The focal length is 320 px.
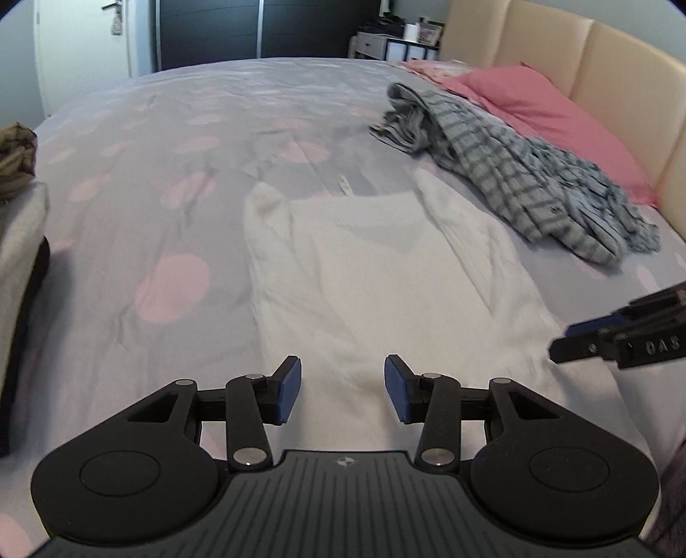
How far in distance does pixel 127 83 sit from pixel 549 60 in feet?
5.640

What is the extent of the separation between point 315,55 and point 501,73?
1.659 meters

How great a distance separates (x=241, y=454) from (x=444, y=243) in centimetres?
30.7

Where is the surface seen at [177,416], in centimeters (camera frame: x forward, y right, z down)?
(7.1, -4.3, 3.3)

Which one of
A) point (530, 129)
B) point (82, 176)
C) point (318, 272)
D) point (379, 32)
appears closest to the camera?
point (318, 272)

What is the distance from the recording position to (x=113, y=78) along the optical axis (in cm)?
147.7

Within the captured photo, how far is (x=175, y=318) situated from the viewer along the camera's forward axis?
0.742ft

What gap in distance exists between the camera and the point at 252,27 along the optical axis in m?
1.649

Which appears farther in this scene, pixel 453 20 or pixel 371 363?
pixel 453 20

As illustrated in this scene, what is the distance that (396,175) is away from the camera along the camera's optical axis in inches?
16.53

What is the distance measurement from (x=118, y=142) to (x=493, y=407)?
0.680 metres

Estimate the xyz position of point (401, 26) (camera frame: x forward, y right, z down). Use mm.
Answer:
(1620, 391, -1771)

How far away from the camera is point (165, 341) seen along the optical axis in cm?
21.2

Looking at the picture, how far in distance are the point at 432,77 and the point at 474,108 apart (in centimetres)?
36.6

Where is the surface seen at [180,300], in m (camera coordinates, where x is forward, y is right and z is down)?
(0.237, -0.132, 0.010)

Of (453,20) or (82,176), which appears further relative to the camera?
(453,20)

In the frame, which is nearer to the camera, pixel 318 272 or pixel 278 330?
pixel 278 330

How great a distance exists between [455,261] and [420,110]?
0.982 ft

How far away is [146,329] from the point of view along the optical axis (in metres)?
0.215

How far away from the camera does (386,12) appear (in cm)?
180.2

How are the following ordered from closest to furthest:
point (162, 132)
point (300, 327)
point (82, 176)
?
1. point (300, 327)
2. point (82, 176)
3. point (162, 132)

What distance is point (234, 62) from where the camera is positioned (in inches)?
42.65

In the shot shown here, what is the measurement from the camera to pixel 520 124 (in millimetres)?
754
